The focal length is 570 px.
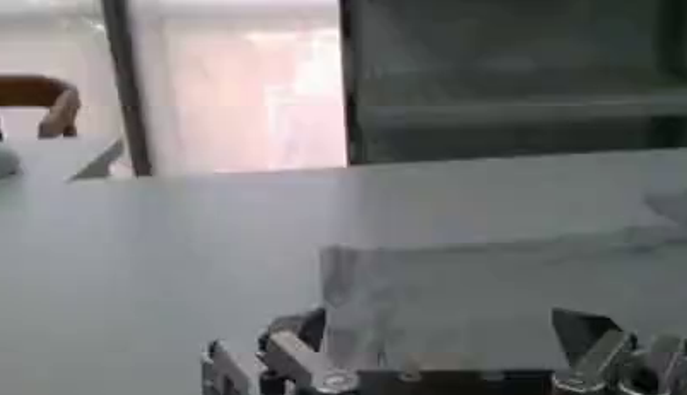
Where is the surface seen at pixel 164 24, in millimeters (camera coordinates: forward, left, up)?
(1812, 551, 540)

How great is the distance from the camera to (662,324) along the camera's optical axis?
1.239 ft

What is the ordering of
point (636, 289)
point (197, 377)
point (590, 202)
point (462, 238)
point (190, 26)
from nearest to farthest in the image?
point (197, 377)
point (636, 289)
point (462, 238)
point (590, 202)
point (190, 26)

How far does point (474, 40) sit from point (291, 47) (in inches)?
22.96

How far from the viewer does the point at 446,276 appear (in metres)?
0.46

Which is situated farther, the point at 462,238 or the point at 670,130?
the point at 670,130

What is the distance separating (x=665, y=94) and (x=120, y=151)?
1198mm

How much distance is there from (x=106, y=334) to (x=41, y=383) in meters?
0.05

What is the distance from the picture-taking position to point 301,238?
550 mm

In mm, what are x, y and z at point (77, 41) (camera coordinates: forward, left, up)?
(1868, 834, 494)

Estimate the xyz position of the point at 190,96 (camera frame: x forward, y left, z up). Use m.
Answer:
(1.888, 0.490, 0.329)

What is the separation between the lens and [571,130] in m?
1.62

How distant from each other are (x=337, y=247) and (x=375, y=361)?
0.548 feet

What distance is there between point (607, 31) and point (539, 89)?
1.312 feet

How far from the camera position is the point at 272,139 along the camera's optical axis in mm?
1918

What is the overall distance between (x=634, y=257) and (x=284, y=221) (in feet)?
1.10

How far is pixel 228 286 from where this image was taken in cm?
47.5

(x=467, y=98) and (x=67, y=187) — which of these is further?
(x=467, y=98)

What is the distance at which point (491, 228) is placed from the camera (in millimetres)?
543

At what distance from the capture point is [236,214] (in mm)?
614

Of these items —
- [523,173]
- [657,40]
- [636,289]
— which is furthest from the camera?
[657,40]

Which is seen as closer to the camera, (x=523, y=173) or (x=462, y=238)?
(x=462, y=238)

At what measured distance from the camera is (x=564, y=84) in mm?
1405
